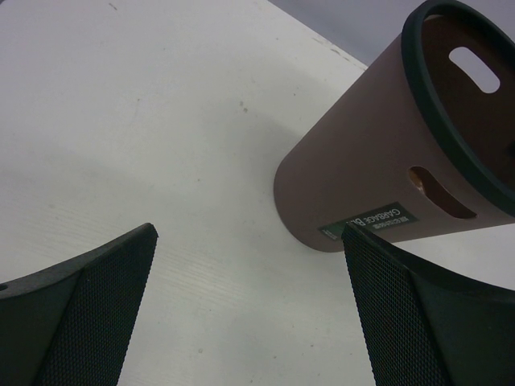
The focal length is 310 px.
Moving straight along its axis, the tool tip reaches the level of the black label at (389, 216) after eighty-five millimetres.
To line the gripper up with the black label at (389, 216), it needs to move one hundred eighteen millimetres right.
